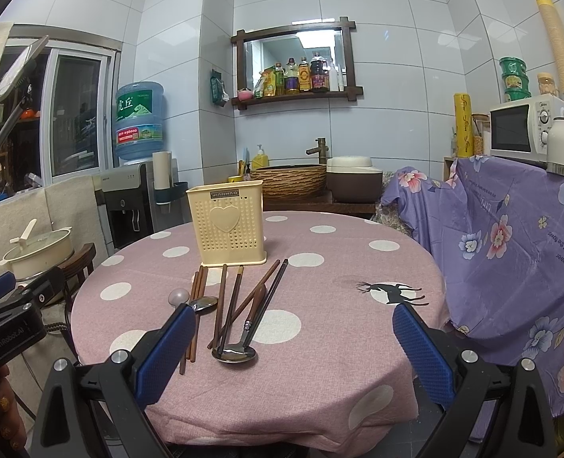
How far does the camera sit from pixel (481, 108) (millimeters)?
884 mm
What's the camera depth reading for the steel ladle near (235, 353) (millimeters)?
226 mm
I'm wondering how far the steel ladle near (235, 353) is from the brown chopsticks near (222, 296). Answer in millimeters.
142 mm
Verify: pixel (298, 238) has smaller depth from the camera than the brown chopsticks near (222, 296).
No
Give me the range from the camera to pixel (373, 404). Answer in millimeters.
195 mm
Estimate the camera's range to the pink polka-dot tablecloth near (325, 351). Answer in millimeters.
240 mm
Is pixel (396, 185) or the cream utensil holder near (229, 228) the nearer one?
The cream utensil holder near (229, 228)
